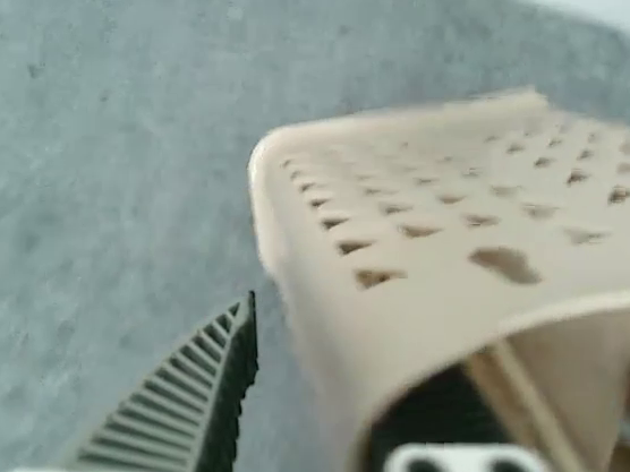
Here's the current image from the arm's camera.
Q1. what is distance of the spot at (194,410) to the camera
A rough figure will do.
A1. 9 cm

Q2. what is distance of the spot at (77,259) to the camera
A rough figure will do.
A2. 24 cm

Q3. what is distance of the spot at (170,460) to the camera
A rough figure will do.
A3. 8 cm

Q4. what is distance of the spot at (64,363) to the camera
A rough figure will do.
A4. 24 cm

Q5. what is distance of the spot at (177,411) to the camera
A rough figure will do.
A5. 9 cm

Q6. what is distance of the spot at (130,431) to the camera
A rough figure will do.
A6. 8 cm

